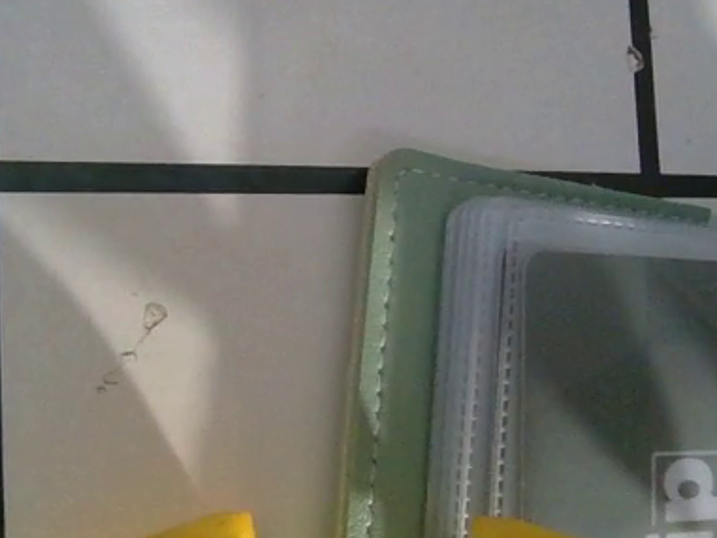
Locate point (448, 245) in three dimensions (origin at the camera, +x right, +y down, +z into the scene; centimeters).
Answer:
(1.2, -0.3, 10.2)

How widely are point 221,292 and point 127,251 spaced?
13 mm

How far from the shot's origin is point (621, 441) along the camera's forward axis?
0.337 ft

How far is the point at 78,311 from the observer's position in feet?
0.304

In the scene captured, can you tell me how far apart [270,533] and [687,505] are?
0.193ft

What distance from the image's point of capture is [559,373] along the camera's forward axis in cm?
10.1

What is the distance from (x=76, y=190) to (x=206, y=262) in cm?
1.9

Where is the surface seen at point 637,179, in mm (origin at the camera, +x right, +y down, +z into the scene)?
(45, -14, 121)

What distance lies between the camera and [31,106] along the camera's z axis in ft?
0.305

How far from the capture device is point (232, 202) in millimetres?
100

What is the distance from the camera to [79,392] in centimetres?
9.2

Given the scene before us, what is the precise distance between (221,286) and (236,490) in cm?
2.7

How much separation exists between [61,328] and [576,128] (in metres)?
0.082

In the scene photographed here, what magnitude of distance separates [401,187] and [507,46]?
31mm

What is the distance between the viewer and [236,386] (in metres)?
0.098

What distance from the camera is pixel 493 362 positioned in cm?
10.0

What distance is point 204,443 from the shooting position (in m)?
0.096

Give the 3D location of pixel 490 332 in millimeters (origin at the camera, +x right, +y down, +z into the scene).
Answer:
(18, 9, 100)
